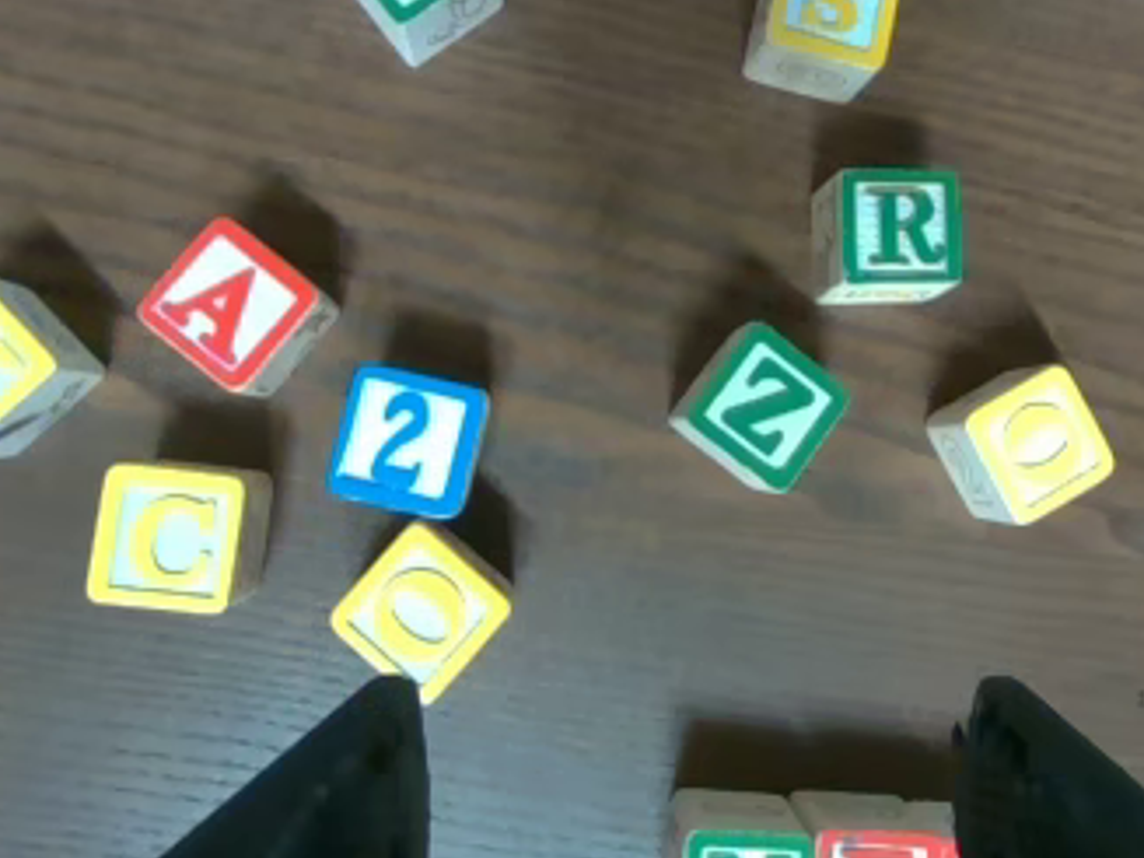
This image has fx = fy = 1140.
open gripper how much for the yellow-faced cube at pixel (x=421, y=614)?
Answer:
around 2.9 centimeters
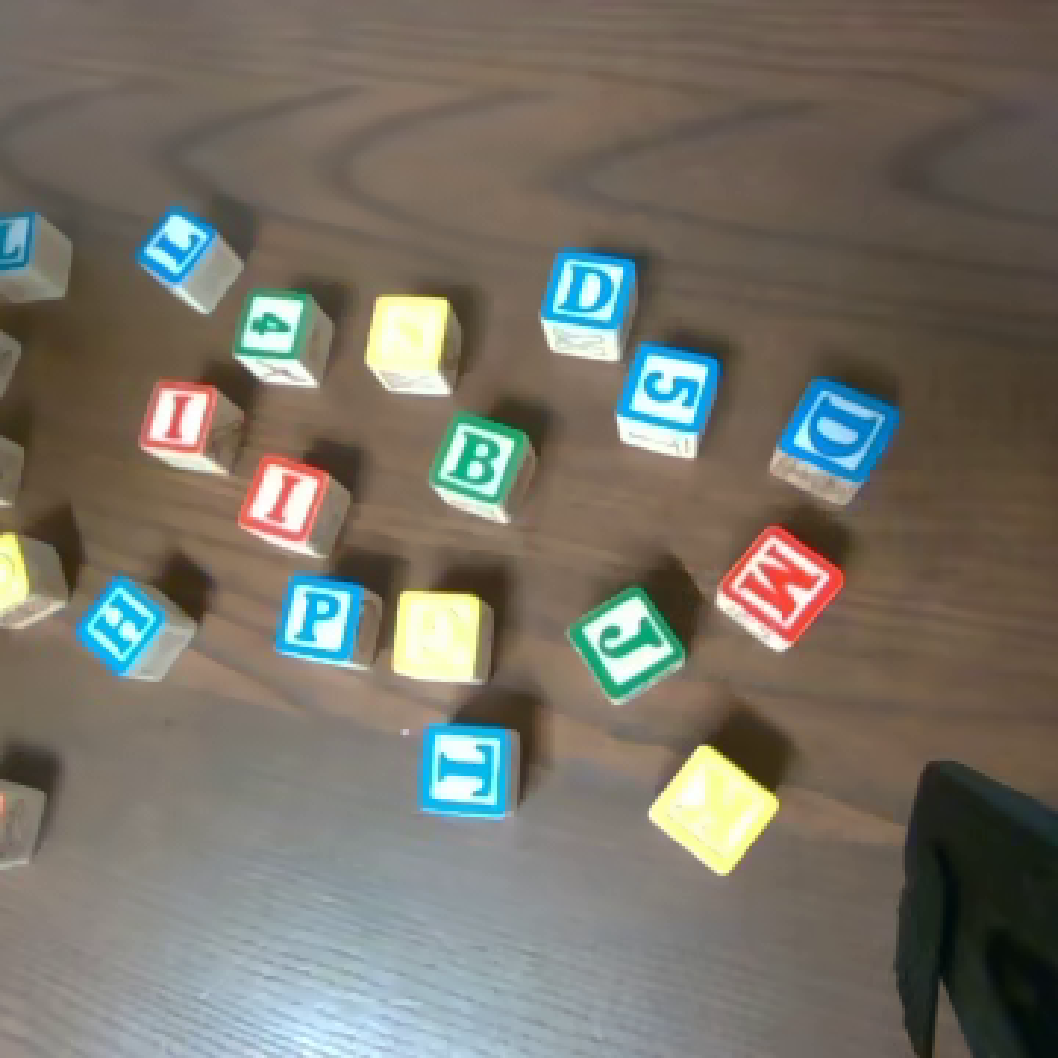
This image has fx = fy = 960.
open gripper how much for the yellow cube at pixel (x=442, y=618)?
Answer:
around 3.4 centimeters
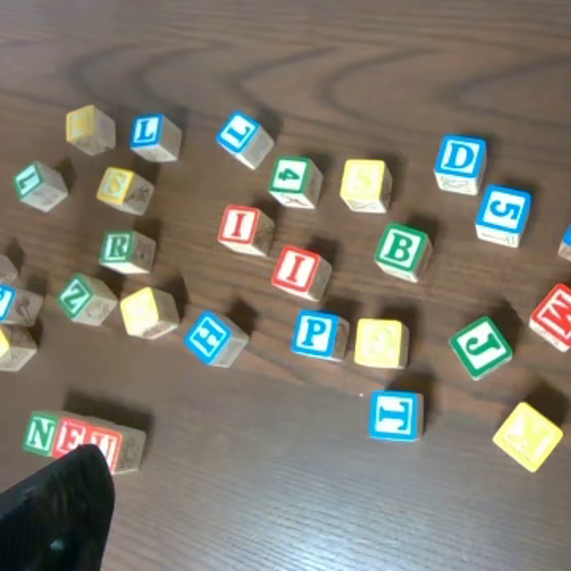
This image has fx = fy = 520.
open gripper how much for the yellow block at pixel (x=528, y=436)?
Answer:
around 3.0 centimeters
